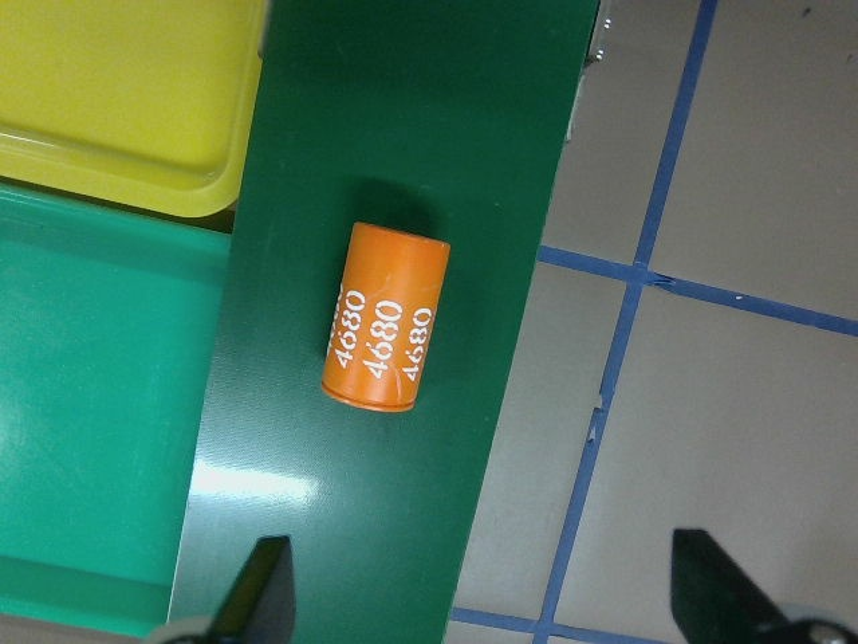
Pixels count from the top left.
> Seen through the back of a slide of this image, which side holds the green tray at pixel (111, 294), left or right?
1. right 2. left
1. right
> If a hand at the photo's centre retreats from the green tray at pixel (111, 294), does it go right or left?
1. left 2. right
2. right
